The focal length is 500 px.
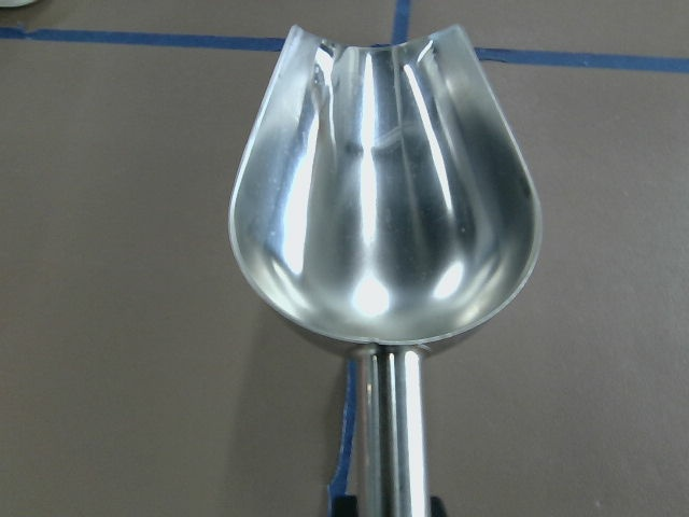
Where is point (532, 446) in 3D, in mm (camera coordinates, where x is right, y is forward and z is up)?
(91, 242, -92)

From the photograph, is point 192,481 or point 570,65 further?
point 570,65

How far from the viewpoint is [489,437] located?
24.5 centimetres

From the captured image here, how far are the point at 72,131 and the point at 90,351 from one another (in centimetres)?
14.6

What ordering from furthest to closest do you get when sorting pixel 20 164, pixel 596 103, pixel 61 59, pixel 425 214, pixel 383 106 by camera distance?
1. pixel 61 59
2. pixel 20 164
3. pixel 596 103
4. pixel 383 106
5. pixel 425 214

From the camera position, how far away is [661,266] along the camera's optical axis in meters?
0.261

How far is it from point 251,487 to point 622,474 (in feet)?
0.590

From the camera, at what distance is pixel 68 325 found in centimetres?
28.5

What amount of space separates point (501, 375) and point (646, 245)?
10.6 cm

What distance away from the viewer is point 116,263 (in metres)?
0.293

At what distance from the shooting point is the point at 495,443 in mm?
244

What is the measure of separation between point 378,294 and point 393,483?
8.0 cm

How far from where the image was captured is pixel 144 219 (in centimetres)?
30.0

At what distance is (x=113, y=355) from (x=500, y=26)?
0.999 feet

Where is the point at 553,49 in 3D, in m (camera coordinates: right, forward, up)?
(0.128, 0.305, 0.127)

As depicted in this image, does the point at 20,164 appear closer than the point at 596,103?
No

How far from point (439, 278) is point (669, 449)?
0.155m

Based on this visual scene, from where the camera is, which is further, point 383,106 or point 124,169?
point 124,169

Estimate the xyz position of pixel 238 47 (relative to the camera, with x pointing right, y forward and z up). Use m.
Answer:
(-0.071, 0.329, 0.138)

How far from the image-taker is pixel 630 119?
28.6cm

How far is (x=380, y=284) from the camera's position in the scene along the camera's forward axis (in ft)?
0.605

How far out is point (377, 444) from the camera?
0.117m

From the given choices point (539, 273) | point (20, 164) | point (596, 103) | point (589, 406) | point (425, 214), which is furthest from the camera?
point (20, 164)
